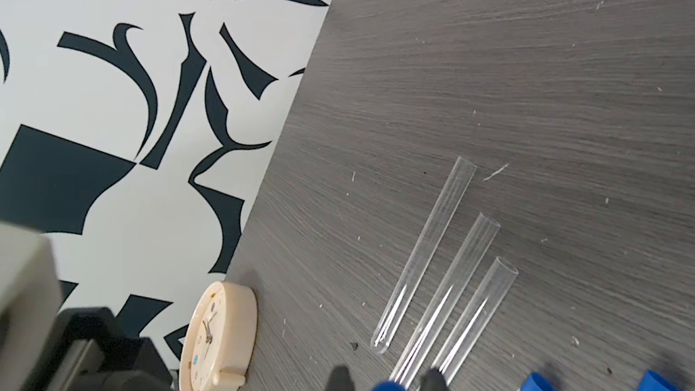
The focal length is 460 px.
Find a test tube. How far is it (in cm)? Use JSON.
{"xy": [447, 203], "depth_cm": 35.4}
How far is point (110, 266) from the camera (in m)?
0.624
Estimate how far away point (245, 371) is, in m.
0.507
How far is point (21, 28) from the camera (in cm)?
55.0
